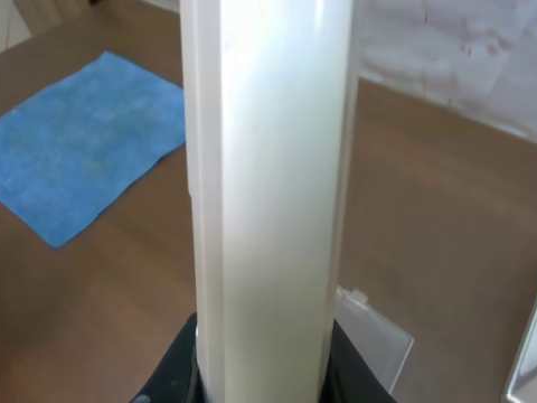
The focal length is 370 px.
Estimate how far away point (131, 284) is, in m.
0.403
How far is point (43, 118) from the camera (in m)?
0.584
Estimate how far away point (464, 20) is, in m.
0.447
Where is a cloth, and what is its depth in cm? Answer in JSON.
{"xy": [60, 156], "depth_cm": 53.0}
